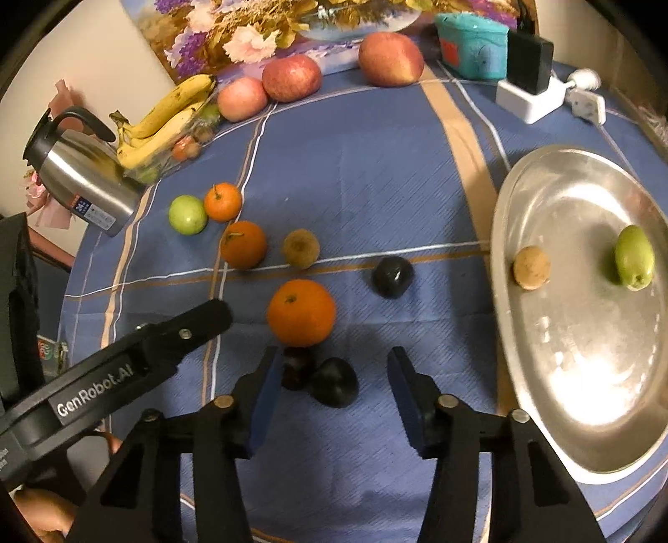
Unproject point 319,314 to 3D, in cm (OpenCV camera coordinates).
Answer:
(-0.7, 1.5, 13.7)

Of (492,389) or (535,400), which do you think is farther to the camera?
(492,389)

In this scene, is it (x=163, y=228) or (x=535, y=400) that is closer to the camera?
(x=535, y=400)

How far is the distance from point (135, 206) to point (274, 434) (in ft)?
1.405

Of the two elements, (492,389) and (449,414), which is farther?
(492,389)

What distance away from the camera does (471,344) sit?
0.421 ft

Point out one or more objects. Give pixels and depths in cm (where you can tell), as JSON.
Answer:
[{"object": "steel oval tray", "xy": [542, 376], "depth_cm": 10.5}, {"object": "tan round fruit", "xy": [531, 267], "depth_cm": 11.0}, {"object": "small green fruit", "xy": [633, 257]}, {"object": "large orange", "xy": [301, 312], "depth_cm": 13.5}]

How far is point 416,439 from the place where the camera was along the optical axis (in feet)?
0.230

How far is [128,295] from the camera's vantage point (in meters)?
0.247

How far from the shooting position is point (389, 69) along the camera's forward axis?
198 millimetres

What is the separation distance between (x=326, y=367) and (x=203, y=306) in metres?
0.073

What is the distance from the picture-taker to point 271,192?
215mm

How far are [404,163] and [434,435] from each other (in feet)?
0.611

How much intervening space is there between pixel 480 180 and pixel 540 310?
10.2cm

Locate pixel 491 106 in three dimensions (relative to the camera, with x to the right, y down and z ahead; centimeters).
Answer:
(16.7, -18.9, 17.9)

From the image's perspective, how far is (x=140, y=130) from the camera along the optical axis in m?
0.264

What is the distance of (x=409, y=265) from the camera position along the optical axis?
140 mm

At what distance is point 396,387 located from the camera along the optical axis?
0.326 ft
